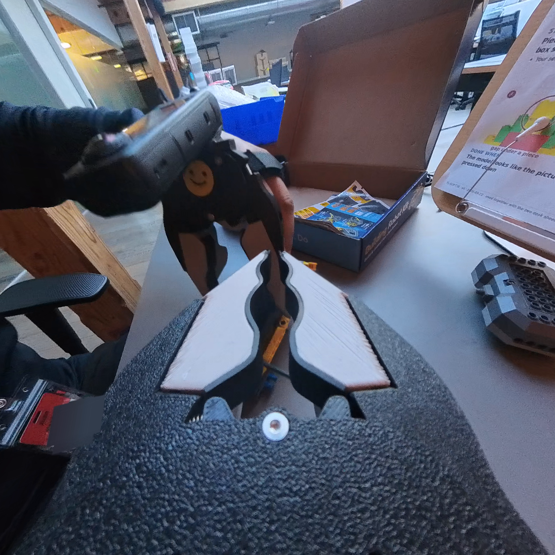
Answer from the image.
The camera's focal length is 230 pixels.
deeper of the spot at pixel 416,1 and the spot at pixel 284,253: The spot at pixel 416,1
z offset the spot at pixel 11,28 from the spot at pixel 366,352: 103.6 inches
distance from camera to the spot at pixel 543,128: 8.7 inches
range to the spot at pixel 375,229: 11.8 inches
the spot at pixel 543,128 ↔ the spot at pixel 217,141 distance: 11.9 inches
